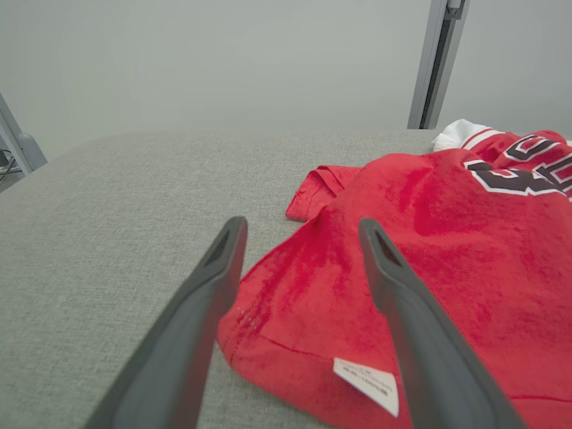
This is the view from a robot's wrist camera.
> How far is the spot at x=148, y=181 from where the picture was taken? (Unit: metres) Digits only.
0.309
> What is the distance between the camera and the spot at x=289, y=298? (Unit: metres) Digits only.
0.155
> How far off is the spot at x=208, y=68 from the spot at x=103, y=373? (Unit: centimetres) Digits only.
63.5
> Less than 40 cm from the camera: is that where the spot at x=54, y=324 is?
yes
